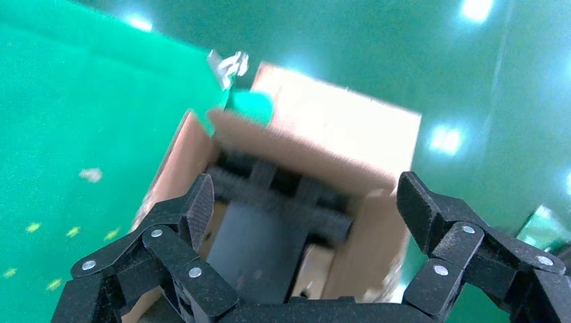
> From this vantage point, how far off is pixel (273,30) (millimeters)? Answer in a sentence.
Pixel (273,30) sits 514 millimeters from the camera.
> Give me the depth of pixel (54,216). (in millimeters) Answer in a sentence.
The distance between the lens and pixel (54,216) is 474 millimeters.
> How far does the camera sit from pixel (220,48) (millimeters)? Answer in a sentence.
Relative to the camera, pixel (220,48) sits at a depth of 506 millimeters.
